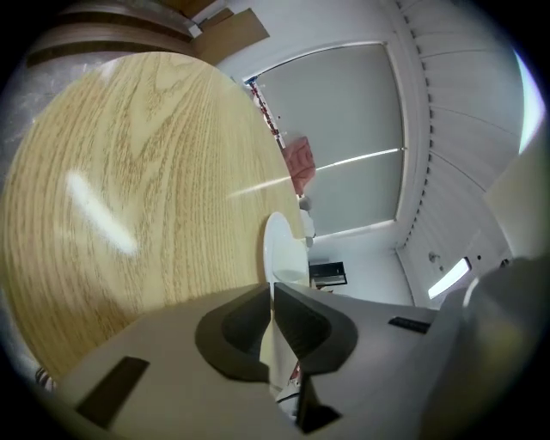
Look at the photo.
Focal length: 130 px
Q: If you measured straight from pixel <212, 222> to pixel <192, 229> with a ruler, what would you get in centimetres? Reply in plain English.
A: Around 1.8 centimeters.
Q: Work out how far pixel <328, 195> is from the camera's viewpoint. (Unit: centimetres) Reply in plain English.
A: Its depth is about 230.3 centimeters.
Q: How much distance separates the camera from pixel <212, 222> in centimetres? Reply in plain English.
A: Maybe 9.2 centimeters.
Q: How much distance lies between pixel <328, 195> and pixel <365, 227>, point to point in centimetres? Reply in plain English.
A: Around 130.9 centimeters.
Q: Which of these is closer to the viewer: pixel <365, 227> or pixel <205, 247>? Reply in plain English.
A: Pixel <205, 247>, by the look of it.
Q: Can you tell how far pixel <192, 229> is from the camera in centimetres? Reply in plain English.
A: Roughly 7.6 centimeters from the viewpoint.
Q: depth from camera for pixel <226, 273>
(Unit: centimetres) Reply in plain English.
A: That's 9.2 centimeters.
